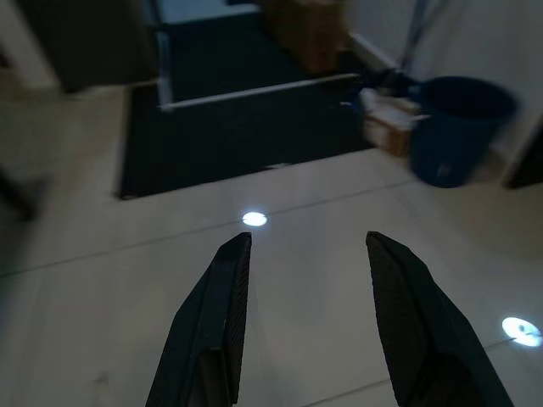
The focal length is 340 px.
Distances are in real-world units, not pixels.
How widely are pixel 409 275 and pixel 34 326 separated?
1.08 meters

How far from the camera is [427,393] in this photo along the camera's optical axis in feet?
0.24

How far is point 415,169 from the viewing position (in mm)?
1145

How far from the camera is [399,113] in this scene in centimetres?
121.9

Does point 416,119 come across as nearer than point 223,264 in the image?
No

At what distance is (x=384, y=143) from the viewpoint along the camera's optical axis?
124.7 cm

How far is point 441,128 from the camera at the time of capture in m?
0.96

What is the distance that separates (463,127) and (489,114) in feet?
0.70

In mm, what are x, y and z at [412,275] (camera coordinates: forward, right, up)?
(83, 34, -18)

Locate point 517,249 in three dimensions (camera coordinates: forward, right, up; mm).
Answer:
(933, 661, -130)

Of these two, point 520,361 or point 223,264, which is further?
point 520,361

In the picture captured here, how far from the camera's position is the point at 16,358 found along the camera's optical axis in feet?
2.79

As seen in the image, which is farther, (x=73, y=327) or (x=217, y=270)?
(x=73, y=327)

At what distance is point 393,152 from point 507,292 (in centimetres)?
56.5

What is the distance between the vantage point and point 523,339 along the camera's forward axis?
798 mm

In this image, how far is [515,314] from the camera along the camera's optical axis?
0.83 m

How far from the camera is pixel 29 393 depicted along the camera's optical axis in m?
0.80

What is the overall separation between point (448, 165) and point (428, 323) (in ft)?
3.59

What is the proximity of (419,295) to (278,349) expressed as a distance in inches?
31.77

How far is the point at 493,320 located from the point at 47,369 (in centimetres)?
106.3

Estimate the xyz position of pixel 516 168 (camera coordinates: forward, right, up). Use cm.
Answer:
(104.3, 73.4, 9.8)
